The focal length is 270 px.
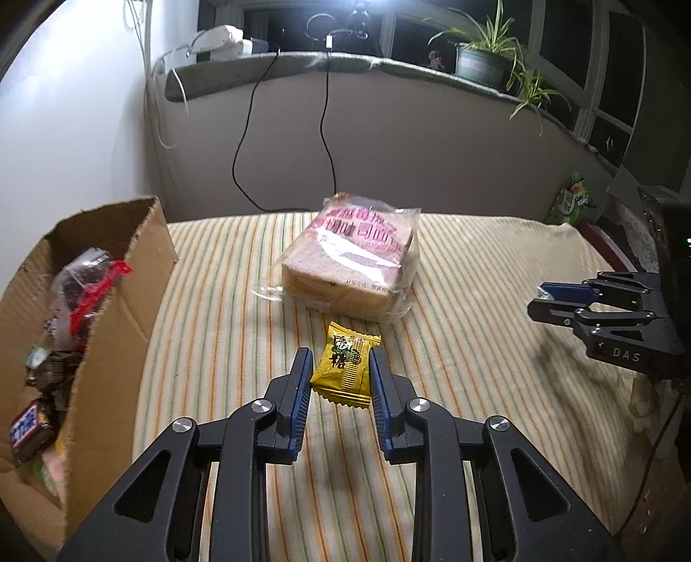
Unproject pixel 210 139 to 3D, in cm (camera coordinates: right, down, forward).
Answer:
(-25.9, -29.2, 42.5)

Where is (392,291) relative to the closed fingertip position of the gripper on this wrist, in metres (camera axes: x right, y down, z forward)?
(0.033, -0.032, 0.034)

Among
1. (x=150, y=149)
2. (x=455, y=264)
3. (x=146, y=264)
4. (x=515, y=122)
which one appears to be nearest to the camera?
(x=146, y=264)

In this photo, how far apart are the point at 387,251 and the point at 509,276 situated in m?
0.147

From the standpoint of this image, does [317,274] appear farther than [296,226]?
No

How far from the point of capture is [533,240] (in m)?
0.286

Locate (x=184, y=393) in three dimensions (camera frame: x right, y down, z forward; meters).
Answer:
(-0.095, 0.065, 0.132)

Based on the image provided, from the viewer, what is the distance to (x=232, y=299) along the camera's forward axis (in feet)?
0.612

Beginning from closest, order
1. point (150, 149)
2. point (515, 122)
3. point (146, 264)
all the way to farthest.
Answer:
1. point (146, 264)
2. point (150, 149)
3. point (515, 122)

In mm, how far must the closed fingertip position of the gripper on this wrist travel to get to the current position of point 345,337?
13

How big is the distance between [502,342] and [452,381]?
0.203 feet

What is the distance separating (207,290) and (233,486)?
0.172 metres

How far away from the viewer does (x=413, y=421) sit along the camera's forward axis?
2.82 inches

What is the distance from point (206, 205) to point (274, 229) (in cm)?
39.0

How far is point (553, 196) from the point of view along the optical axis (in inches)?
25.39

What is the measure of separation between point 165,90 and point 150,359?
52.3 centimetres

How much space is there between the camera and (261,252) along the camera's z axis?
22.5 cm

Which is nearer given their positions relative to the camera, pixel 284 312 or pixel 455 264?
pixel 284 312

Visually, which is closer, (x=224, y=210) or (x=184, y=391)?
(x=184, y=391)

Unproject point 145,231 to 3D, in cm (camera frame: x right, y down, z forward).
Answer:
(-13.4, -3.8, 14.4)

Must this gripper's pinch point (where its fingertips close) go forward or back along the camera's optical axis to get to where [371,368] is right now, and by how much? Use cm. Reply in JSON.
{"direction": "back", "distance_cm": 2.6}

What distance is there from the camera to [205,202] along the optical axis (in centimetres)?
52.3

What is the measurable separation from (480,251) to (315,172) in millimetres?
399

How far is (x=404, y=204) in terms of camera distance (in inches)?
24.59

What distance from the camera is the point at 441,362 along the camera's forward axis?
0.166m

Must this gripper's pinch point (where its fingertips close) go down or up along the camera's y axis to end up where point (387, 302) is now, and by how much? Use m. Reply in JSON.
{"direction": "up", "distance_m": 0.025}

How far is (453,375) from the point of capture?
0.159 meters
